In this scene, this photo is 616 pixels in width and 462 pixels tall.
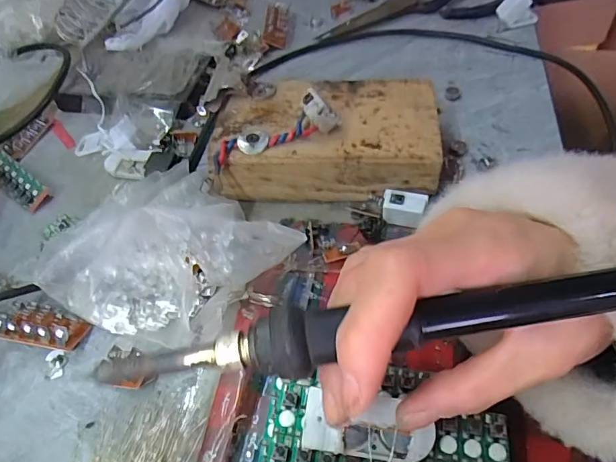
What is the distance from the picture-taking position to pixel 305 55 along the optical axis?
428 millimetres

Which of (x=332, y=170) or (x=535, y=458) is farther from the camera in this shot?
(x=332, y=170)

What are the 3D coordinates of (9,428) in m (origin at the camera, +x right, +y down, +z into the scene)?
(-0.150, 0.099, 0.232)

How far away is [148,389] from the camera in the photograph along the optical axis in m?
0.241

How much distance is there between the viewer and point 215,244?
0.245 metres

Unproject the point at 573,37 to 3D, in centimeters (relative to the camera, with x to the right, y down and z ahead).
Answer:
(86.0, -62.5, 158.0)

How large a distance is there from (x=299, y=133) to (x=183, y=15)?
10.18 inches

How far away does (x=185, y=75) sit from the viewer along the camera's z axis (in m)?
0.391

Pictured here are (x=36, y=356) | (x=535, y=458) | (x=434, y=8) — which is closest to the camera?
(x=535, y=458)

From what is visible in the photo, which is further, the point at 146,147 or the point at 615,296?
the point at 146,147

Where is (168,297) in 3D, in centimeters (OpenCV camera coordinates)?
(-8.1, 3.9, 27.3)

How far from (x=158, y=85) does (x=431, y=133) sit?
0.732 feet

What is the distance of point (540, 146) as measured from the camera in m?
0.346

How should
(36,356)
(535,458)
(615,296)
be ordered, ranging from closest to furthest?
(615,296) → (535,458) → (36,356)

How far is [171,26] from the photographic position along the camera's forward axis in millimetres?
454

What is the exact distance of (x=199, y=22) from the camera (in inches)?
18.48

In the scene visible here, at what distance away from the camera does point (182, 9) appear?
0.467m

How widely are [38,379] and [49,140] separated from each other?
20.4cm

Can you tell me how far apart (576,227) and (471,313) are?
0.154 ft

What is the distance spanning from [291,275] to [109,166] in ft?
0.542

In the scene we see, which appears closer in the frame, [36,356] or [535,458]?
[535,458]

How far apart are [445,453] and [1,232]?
0.304 meters

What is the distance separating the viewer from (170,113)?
0.371 meters
